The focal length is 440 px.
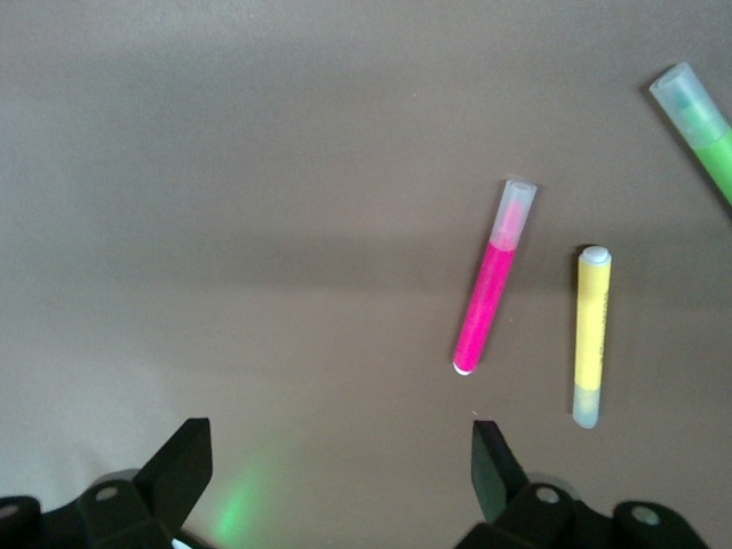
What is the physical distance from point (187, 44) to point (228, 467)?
0.376 m

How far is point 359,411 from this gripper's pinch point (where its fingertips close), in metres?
0.194

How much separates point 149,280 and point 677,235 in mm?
339

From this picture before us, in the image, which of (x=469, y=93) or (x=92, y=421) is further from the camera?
(x=92, y=421)

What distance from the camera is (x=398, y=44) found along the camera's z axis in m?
0.210

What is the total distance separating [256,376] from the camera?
0.357m

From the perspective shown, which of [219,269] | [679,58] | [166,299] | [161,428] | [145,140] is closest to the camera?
[679,58]

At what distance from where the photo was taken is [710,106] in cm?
19.2

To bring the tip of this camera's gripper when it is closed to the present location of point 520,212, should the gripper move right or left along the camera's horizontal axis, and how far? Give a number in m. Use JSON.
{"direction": "right", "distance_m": 0.090}

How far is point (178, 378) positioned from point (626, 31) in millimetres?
385

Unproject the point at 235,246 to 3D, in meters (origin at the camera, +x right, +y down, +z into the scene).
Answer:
(-0.089, -0.022, 0.294)

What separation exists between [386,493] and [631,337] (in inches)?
10.07

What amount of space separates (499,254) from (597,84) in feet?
0.308

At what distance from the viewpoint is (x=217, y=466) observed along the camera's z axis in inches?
17.34

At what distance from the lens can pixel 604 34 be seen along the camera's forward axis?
0.192m

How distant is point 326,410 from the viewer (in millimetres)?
361

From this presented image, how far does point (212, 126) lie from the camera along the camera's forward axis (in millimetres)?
252

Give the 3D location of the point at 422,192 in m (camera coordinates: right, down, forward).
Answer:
(0.030, -0.048, 0.247)

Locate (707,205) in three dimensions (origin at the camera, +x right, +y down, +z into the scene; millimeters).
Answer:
(170, -37, 220)

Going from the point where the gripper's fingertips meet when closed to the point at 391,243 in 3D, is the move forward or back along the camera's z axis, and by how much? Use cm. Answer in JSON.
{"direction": "forward", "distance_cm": 10.4}

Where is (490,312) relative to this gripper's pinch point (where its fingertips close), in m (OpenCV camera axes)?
(0.083, -0.042, 0.104)

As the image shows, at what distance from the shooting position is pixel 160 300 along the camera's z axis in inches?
13.15

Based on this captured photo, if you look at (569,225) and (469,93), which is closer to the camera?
(469,93)

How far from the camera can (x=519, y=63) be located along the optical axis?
0.671 ft

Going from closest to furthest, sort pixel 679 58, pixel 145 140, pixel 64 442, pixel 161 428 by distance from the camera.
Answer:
pixel 679 58, pixel 145 140, pixel 161 428, pixel 64 442

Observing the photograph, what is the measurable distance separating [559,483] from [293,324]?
0.804 ft
